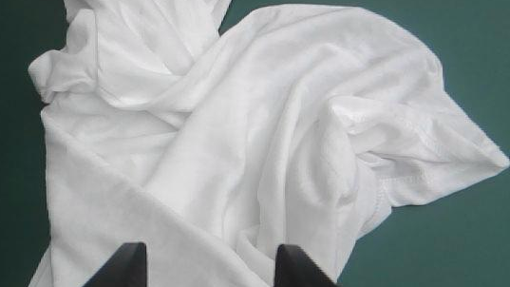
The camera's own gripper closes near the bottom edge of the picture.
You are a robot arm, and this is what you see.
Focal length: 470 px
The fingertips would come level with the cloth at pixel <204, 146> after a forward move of 7.5 in.
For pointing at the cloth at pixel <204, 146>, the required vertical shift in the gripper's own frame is down.
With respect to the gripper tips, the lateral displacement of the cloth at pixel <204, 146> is 0.1 in left.
